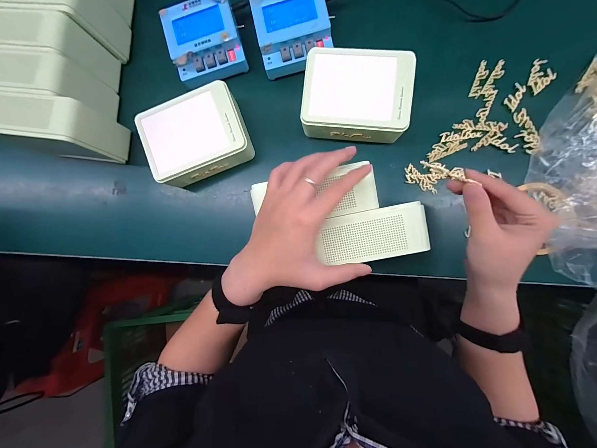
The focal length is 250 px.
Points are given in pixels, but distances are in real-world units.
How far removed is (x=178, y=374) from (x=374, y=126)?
38.8 cm

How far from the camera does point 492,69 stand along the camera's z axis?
0.36 meters

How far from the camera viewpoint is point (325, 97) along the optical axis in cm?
33.6

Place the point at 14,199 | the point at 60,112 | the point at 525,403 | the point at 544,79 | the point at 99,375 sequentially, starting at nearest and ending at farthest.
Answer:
the point at 525,403
the point at 60,112
the point at 544,79
the point at 14,199
the point at 99,375

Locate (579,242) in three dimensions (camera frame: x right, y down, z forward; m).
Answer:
(0.328, 0.022, 0.295)

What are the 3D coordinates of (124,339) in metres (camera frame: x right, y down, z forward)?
(-0.539, 0.357, 0.781)

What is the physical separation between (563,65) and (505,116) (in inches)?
3.78

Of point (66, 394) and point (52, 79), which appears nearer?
point (52, 79)

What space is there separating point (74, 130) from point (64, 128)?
0.01 metres

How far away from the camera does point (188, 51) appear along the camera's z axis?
0.36 metres

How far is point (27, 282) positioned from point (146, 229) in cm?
47.1

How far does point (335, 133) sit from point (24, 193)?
525 millimetres

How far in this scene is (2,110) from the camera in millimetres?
326

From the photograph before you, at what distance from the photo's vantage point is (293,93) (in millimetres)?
389

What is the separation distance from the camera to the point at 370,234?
0.28 metres

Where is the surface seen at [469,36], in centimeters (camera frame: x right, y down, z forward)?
(24.8, -27.2, 36.7)

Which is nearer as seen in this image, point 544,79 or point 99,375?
point 544,79

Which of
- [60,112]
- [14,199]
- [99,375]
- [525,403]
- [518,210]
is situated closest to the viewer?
[518,210]

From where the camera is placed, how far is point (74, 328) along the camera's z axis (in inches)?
27.77

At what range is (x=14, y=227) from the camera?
1.388 ft

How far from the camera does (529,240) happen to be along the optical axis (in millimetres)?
225

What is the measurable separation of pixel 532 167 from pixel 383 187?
0.19 meters

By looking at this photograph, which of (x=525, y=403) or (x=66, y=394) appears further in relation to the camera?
(x=66, y=394)
